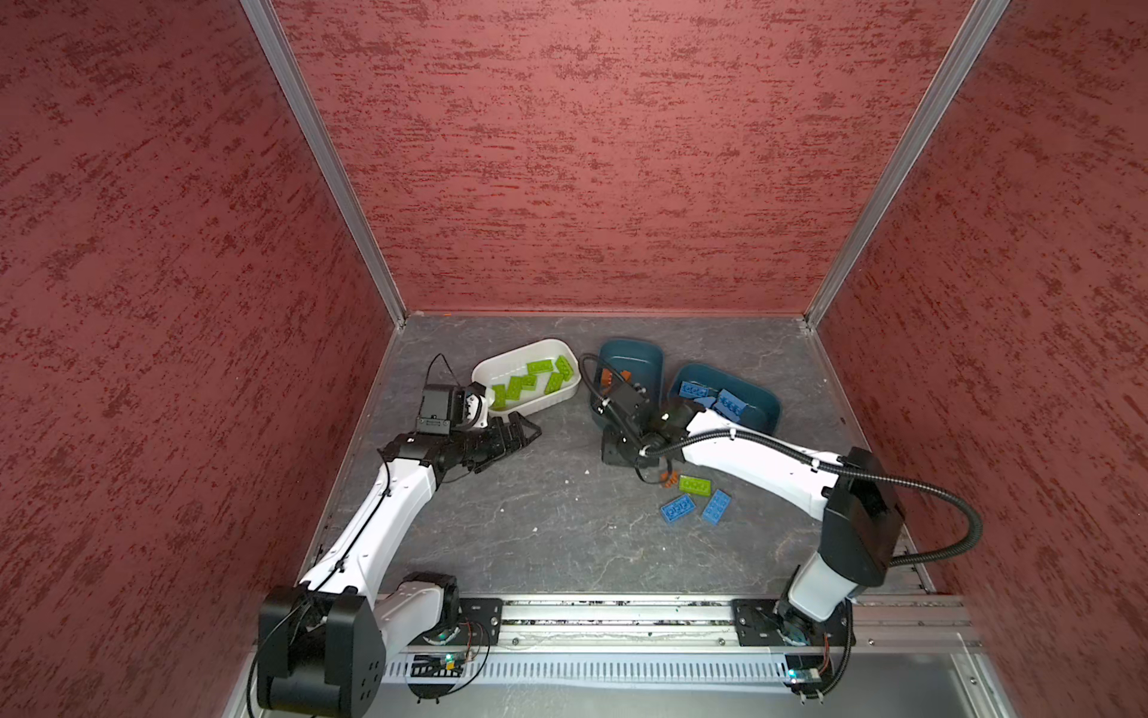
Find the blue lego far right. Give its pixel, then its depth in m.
(718, 505), 0.875 m
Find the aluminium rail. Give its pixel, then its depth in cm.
(530, 624), 76.5 cm
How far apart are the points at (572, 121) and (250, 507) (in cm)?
90.6
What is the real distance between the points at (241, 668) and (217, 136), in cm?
84.6
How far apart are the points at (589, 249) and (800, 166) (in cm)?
51.0
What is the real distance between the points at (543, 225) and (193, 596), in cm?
91.2
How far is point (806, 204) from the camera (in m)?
1.020
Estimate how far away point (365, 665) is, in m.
0.412
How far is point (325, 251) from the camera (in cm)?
94.1
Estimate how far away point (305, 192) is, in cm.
87.1
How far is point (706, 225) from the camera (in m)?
1.054
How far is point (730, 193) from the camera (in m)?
0.988
